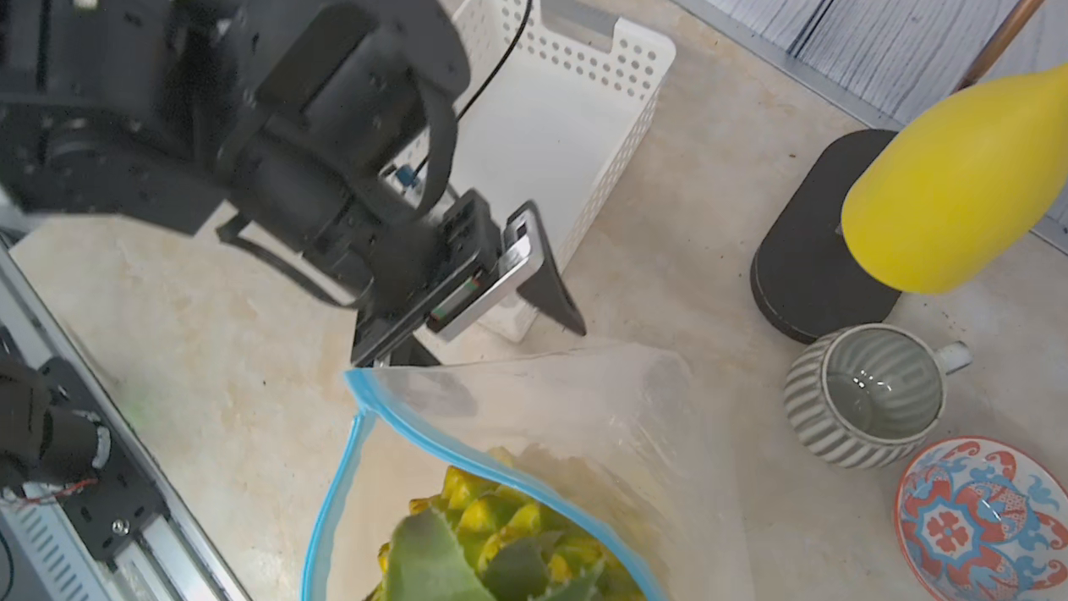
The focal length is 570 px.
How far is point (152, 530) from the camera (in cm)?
50.3
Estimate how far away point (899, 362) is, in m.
0.408
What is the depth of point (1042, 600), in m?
0.370
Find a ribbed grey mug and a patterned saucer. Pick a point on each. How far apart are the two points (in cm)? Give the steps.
Ribbed grey mug: at (866, 392), depth ≈ 41.1 cm
Patterned saucer: at (984, 515), depth ≈ 39.2 cm
Gap across the image ≈ 10.5 cm
Depth gap = 41.1 - 39.2 = 1.9 cm
Distance = sqrt(gap across the image^2 + depth gap^2) = sqrt(10.5^2 + 1.9^2) = 10.7 cm
